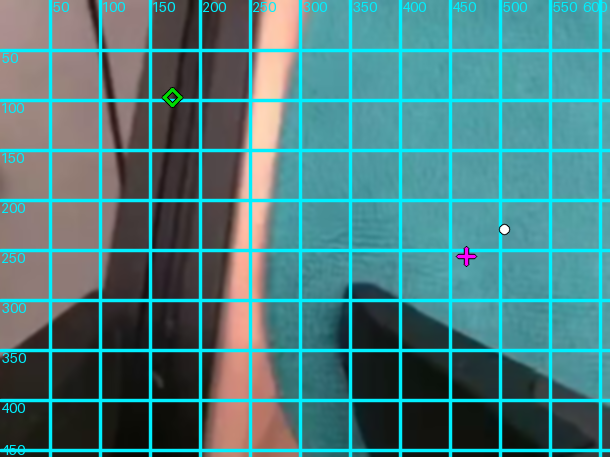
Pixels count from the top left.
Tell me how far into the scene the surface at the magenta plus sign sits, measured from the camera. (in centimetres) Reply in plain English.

Looks like 12.0 cm.

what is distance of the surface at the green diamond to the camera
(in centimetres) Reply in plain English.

Close to 12.2 cm.

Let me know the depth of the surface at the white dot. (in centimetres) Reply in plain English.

It's about 12.2 cm away.

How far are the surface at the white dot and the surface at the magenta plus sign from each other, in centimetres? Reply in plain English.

Straight line: 0.8 cm.

